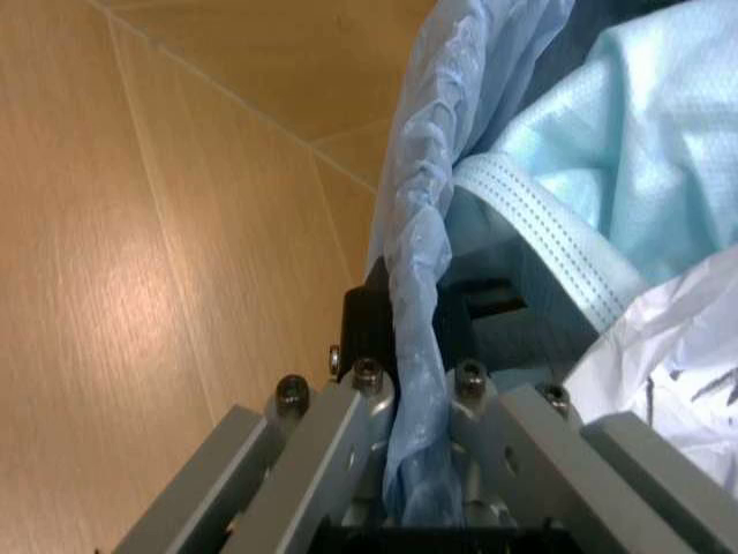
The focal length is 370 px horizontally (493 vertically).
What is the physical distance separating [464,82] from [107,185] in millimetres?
305

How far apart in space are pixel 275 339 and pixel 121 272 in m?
0.130

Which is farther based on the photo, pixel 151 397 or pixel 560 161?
pixel 151 397

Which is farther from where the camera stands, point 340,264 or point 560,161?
point 340,264

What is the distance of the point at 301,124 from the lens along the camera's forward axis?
383 millimetres

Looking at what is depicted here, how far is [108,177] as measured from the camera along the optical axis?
0.316 metres

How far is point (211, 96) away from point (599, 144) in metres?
0.324

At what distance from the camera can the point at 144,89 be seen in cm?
33.9

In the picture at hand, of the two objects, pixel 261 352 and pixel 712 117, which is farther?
pixel 261 352

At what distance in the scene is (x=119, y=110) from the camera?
1.078ft

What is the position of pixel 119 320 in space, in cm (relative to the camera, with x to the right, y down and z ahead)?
(-19.8, 2.3, 30.0)

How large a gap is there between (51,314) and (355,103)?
0.306m

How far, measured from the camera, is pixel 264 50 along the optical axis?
384 millimetres

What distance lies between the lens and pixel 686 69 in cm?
18.2

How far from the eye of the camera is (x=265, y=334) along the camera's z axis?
1.101 feet

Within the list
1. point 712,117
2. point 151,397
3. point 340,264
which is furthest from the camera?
point 340,264

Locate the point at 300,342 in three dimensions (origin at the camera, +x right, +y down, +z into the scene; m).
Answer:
(-0.061, 0.042, 0.345)

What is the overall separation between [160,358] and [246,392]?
71 mm

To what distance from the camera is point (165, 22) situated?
356mm

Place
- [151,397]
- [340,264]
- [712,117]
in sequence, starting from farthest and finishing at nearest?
[340,264]
[151,397]
[712,117]

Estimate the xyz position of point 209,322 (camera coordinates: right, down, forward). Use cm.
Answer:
(-13.5, 2.6, 32.2)

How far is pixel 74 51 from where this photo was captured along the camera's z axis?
325mm

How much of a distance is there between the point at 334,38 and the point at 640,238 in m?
0.338
